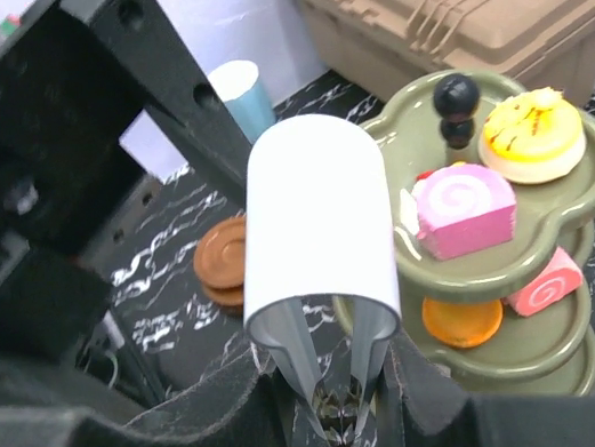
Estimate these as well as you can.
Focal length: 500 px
Q: Which vertical rule-of-thirds line is the tan toolbox at pixel (393,34) farther from: left or right?
A: Left
Q: If I poke the pink roll at pixel (464,194) on its left side, will it slide toward the centre of the photo?
A: No
Q: If the robot collected items in top-down order as shown in the photo, which of the pink roll at pixel (464,194) or the black knob at pixel (457,90) would be collected earlier?
A: The black knob
